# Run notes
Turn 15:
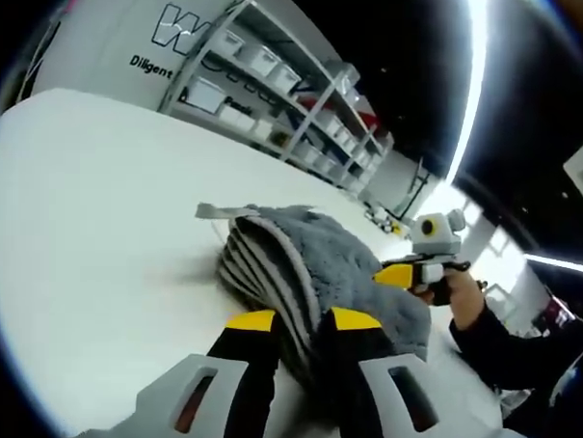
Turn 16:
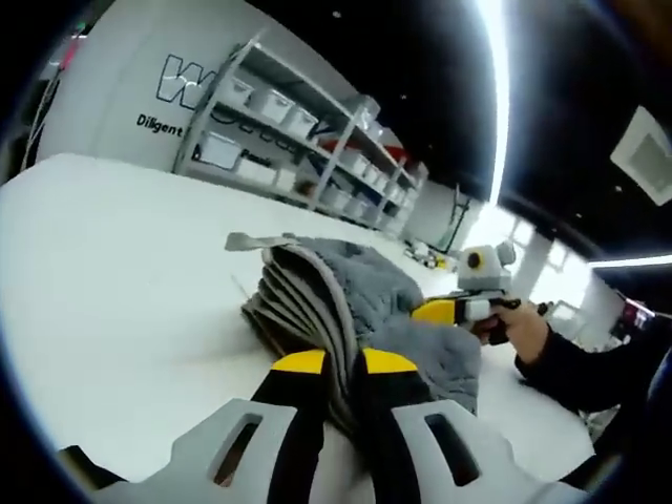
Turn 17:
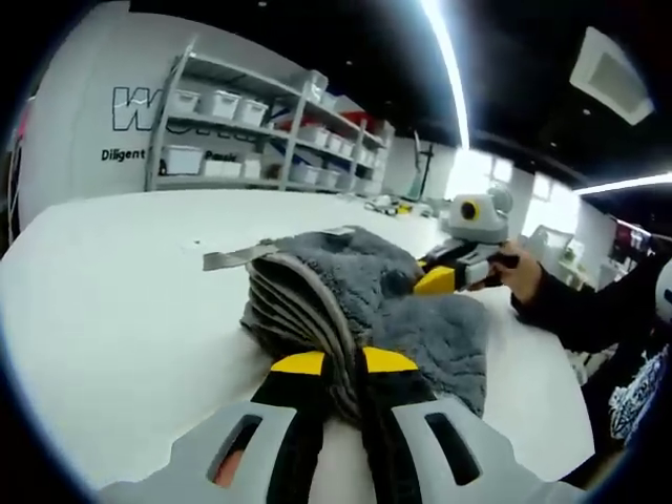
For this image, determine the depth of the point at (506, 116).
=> Around 2.6 metres.
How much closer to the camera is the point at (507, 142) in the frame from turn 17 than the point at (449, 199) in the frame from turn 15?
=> 0.8 metres.
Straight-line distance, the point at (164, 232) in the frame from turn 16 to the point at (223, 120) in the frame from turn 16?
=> Around 2.3 metres.
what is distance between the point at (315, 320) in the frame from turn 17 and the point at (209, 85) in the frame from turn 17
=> Around 2.8 metres.
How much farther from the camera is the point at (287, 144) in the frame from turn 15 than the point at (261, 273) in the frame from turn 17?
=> 2.2 metres.
